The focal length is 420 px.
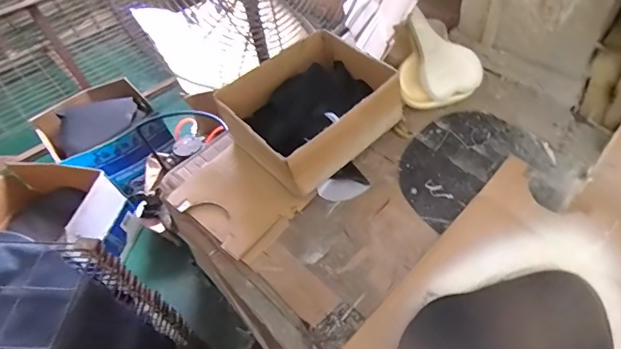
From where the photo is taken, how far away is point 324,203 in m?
0.92

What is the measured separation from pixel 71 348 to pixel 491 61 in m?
1.11

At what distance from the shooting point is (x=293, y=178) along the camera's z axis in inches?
32.62

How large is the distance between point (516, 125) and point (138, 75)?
91.18 inches

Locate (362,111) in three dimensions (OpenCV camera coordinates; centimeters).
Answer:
(11.0, -12.9, 86.0)

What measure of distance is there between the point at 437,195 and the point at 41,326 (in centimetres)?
78.4

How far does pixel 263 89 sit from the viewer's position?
104.2cm

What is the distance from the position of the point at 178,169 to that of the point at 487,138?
75.9cm

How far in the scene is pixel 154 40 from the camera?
1.89 meters

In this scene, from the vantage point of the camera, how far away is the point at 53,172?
1877 mm

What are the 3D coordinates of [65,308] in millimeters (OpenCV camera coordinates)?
(-427, 239, 803)

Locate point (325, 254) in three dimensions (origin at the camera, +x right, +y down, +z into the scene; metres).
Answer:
(0.033, 0.163, 0.849)

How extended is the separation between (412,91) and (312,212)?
385 millimetres

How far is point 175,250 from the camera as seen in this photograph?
1864 millimetres

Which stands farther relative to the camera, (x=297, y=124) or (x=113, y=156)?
(x=113, y=156)

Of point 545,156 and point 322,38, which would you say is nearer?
point 545,156

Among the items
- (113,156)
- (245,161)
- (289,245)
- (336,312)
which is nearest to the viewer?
(336,312)

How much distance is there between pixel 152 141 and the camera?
202.7 cm

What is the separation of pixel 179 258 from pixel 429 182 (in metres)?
1.27

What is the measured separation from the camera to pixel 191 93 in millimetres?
1699

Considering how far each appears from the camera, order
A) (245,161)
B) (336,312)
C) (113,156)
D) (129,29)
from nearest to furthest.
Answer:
1. (336,312)
2. (245,161)
3. (113,156)
4. (129,29)

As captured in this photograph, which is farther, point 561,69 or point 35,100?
point 35,100

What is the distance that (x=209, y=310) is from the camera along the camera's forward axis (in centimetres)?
169.3
